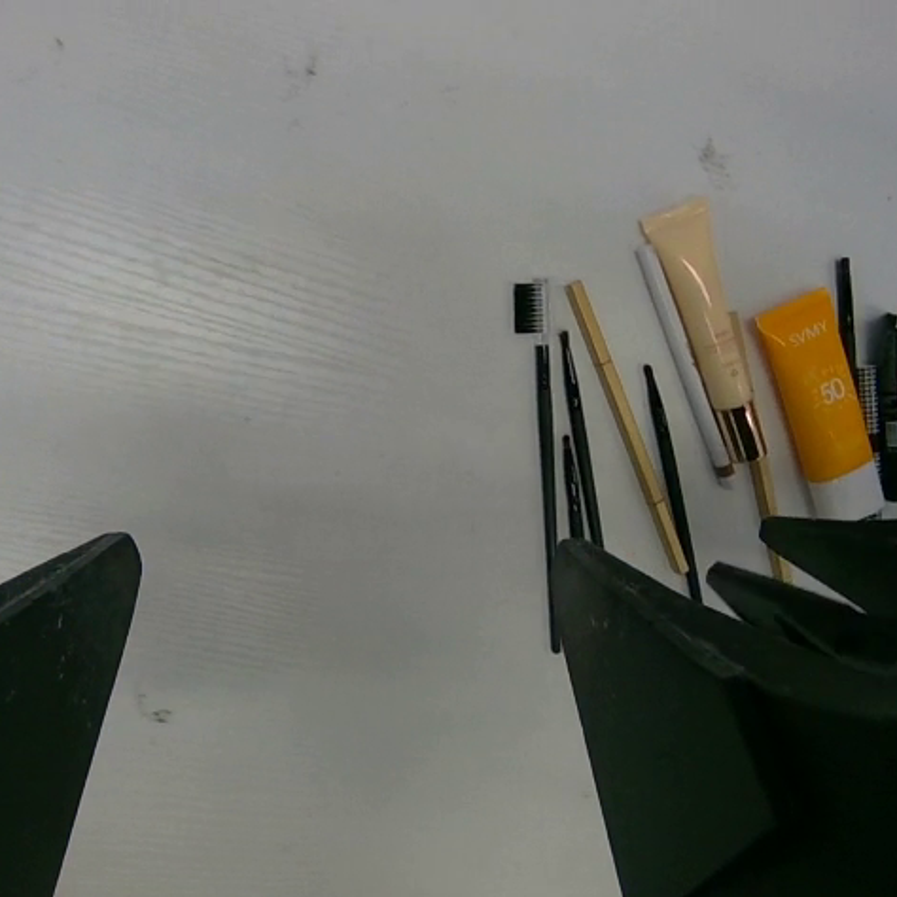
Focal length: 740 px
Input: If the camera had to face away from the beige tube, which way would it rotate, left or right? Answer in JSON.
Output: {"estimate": "left"}
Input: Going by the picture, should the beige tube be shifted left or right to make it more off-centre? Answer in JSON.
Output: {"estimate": "right"}
